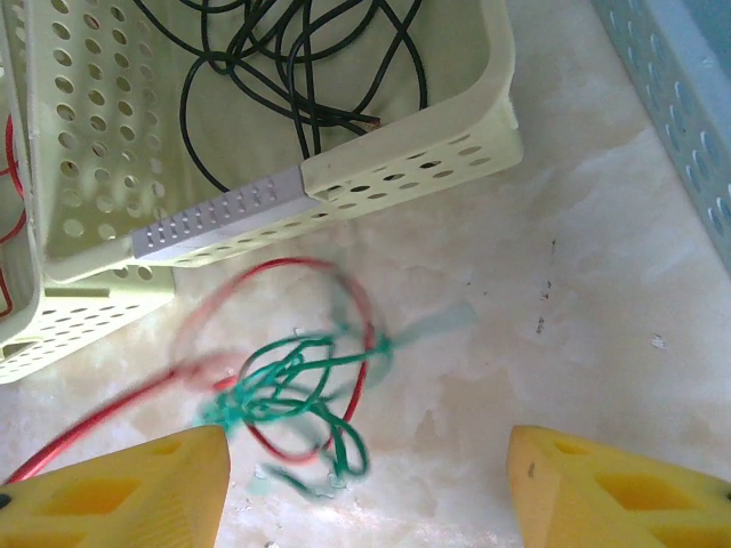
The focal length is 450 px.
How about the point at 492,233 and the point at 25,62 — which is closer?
the point at 492,233

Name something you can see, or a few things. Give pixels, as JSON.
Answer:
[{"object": "yellow bin", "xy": [401, 160]}, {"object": "green cable", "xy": [286, 388]}]

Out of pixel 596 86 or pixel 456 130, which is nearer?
pixel 456 130

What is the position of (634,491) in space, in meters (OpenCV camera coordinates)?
(0.043, 0.034, 0.072)

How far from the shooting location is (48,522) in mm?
58

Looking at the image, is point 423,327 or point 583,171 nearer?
point 583,171

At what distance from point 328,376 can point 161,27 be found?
223 millimetres

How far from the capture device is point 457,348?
193 mm

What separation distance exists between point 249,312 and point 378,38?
0.15m

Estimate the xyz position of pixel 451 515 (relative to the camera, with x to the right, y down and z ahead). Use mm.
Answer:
(36, 100, 189)

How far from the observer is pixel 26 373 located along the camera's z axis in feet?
1.10

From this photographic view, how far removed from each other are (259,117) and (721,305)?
227mm

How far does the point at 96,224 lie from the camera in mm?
218

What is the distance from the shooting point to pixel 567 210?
17.6 centimetres

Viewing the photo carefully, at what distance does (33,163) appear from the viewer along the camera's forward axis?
20.3 cm

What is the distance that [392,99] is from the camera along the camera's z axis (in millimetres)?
211

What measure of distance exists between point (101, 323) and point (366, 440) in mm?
180

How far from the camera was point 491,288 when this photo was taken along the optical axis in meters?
0.19
